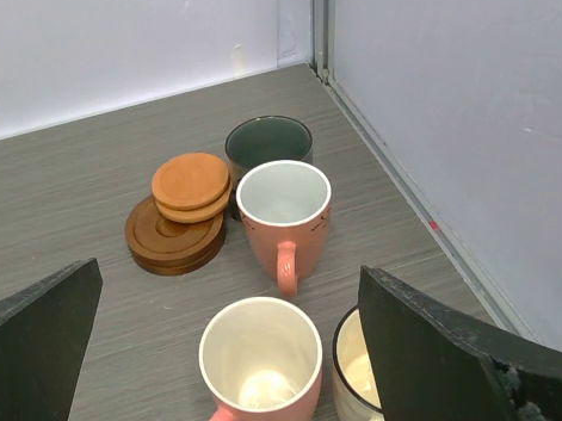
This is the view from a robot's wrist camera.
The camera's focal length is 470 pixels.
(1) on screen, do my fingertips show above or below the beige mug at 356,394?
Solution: Above.
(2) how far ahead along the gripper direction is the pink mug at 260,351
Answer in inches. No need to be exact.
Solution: Approximately 3 in.
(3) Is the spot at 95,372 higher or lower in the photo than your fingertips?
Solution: Lower.
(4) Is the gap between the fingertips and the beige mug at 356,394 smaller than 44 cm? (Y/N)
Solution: Y.
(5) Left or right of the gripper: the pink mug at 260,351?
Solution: Right.
